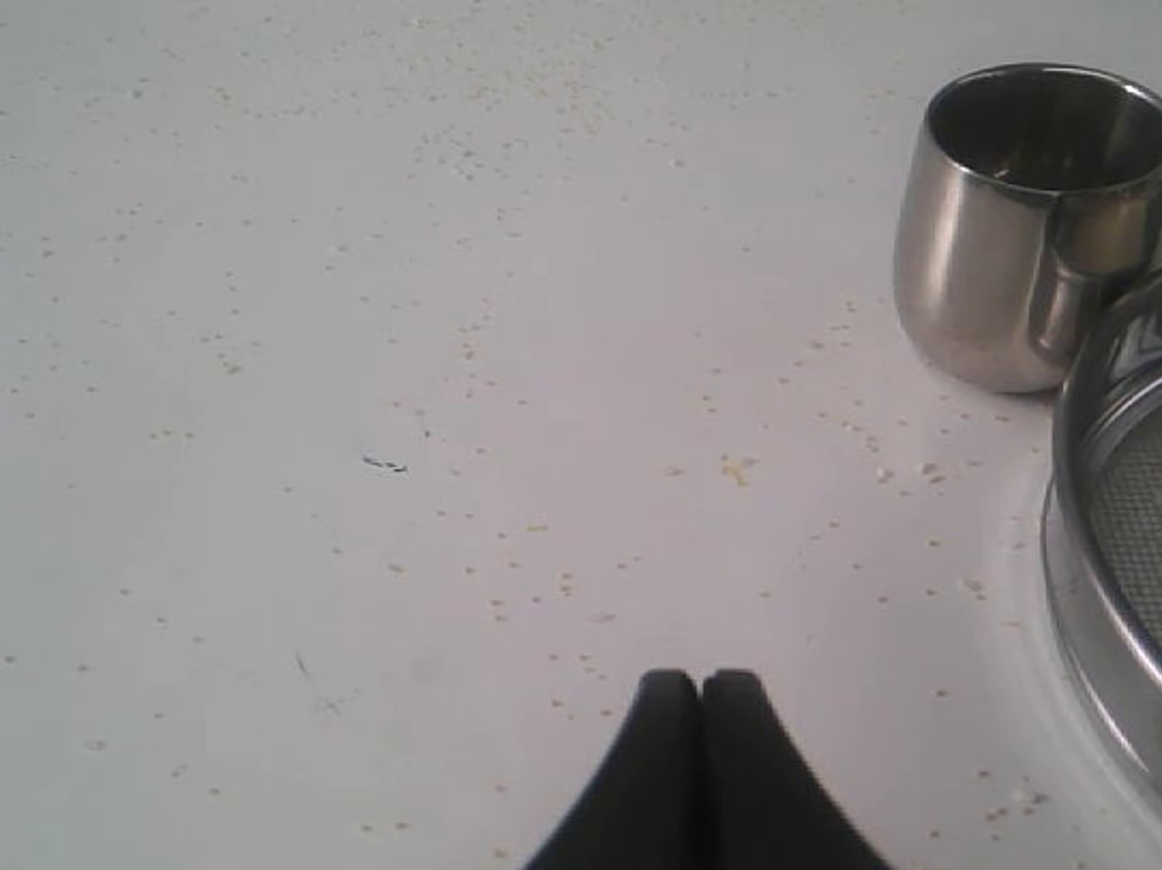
need width of the small steel cup
[A] 70 millimetres
[B] 104 millimetres
[C] 47 millimetres
A
Need depth of the small steel cup from the camera.
[A] 197 millimetres
[B] 323 millimetres
B
